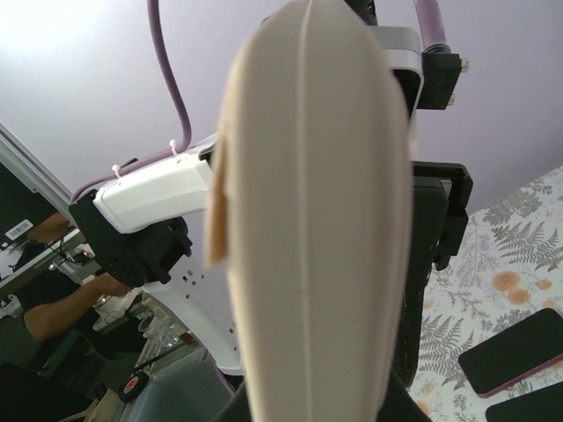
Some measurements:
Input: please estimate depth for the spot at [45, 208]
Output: About 91.3 cm.
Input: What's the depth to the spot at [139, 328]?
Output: Roughly 145.8 cm.
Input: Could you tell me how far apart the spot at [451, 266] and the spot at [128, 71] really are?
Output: Close to 68.6 cm.
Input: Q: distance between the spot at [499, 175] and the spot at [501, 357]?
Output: They're about 80.2 cm apart.
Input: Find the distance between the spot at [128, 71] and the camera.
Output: Approximately 71.1 cm.
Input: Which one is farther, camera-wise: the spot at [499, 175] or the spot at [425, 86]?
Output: It's the spot at [499, 175].
